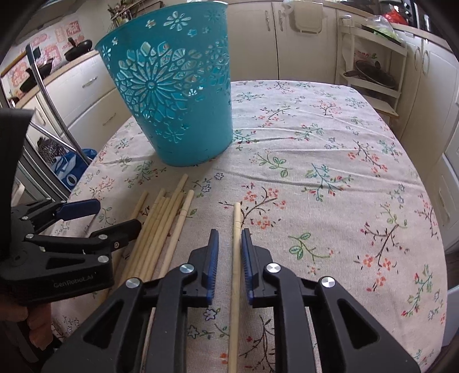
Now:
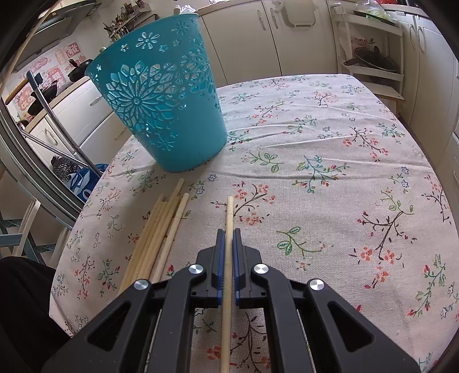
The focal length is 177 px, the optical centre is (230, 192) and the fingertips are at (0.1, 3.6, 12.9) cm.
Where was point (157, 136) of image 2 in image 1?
[166, 126]
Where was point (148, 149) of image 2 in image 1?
[151, 139]
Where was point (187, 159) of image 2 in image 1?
[192, 154]
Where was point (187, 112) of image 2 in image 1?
[202, 105]
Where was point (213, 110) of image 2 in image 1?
[226, 106]
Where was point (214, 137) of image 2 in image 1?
[222, 134]
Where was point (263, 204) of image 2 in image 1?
[274, 208]
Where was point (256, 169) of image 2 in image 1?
[266, 172]
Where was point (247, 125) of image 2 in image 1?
[253, 125]
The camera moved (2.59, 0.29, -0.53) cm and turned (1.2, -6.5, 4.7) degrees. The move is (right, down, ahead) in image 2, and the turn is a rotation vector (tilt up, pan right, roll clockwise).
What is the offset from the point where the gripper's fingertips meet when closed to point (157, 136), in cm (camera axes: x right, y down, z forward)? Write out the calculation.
Same point in image 1: (166, 126)
Lens distortion: noticeable, but triangulation still works here
Without the rotation = (166, 126) rotated by (-1.2, 6.5, -4.7) degrees = (183, 137)
Disparity in x = 183 - 157 = 26 px
Pixels from centre = 183 - 230 = -47 px
Depth = (focal length * move right - pixels from centre * move ahead) / disparity = (177 * 2.59 - (-47) * (-0.53)) / 26 = (458.43 - 24.91) / 26 = 433.52 / 26 = 16.7 cm
Right of the camera: about -7.6 cm
Down from the camera: about -5.9 cm
From the fingertips = (right, down, depth) - fingertips = (-7.6, -5.9, 16.7) - (0.1, 3.6, 12.9) = (-7.7, -9.5, 3.8) cm
Would closing now pinch that exact spot? no
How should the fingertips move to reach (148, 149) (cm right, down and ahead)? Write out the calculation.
Same point in image 1: (151, 139)
Lens distortion: noticeable, but triangulation still works here
Without the rotation = (151, 139) rotated by (-1.2, 6.5, -4.7) degrees = (171, 151)
Disparity in x = 171 - 148 = 23 px
Pixels from centre = 171 - 230 = -59 px
Depth = (focal length * move right - pixels from centre * move ahead) / disparity = (177 * 2.59 - (-59) * (-0.53)) / 23 = (458.43 - 31.27) / 23 = 427.16 / 23 = 18.6 cm
Right of the camera: about -9.7 cm
Down from the camera: about -5.0 cm
From the fingertips = (right, down, depth) - fingertips = (-9.7, -5.0, 18.6) - (0.1, 3.6, 12.9) = (-9.8, -8.6, 5.7) cm
Would closing now pinch that exact spot? no
